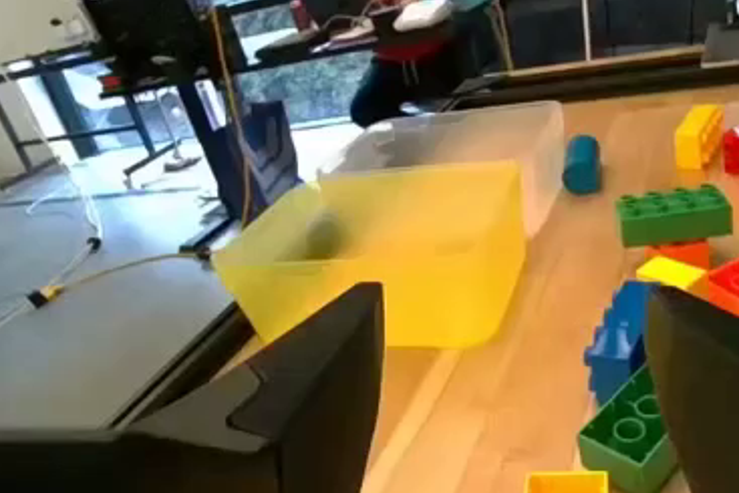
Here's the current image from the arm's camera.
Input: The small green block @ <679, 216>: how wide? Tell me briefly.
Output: Looks like 1.2 inches.
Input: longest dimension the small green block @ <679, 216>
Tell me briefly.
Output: 2.5 inches or so.
